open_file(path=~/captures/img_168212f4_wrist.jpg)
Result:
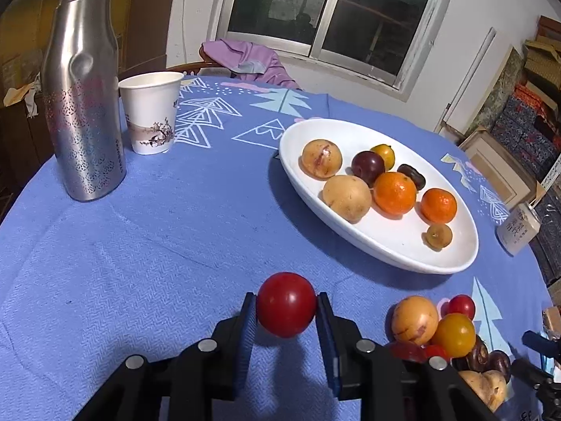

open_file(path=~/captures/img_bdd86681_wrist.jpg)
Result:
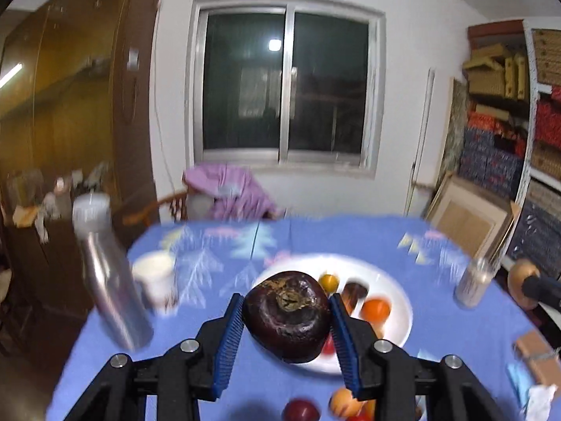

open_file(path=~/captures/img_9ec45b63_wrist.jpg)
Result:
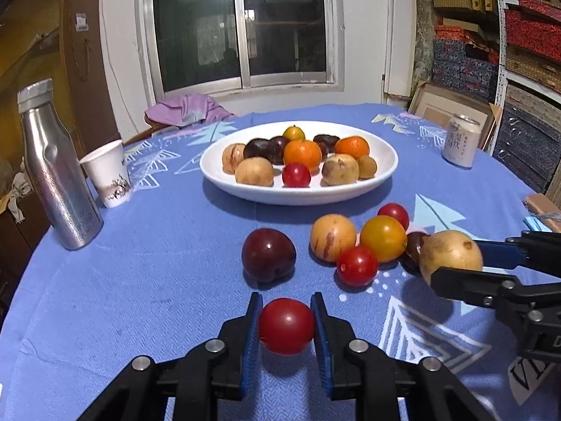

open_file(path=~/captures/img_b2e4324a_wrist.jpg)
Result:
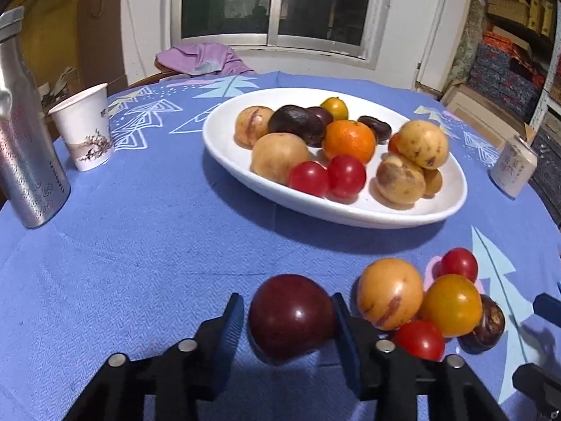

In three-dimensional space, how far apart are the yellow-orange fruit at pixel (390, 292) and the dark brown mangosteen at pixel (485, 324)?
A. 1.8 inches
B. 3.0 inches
B

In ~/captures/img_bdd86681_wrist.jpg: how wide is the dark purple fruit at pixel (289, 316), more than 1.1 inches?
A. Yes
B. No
A

